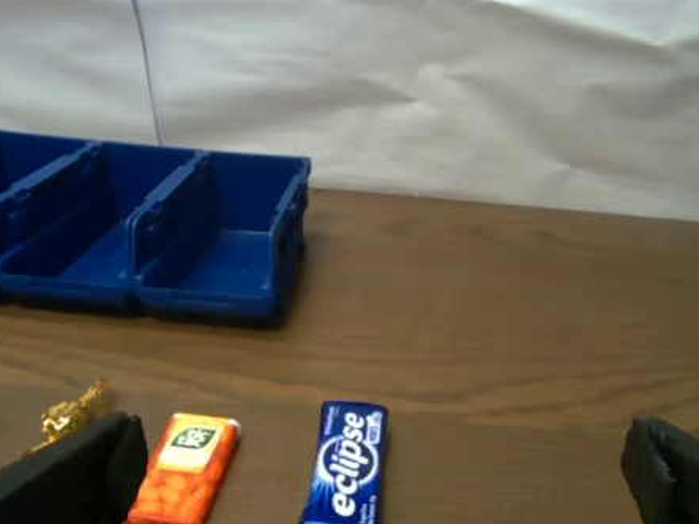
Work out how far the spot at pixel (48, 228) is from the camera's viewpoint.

41.5 cm

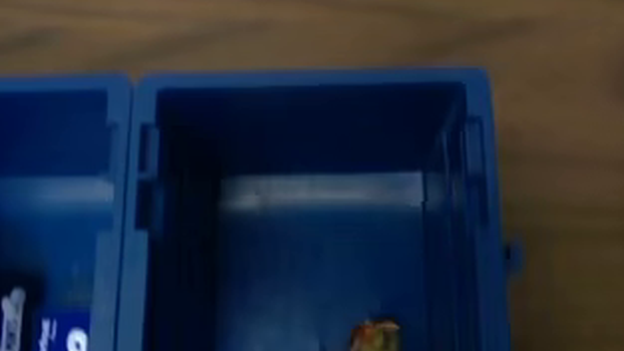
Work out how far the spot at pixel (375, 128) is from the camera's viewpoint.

21.2 cm

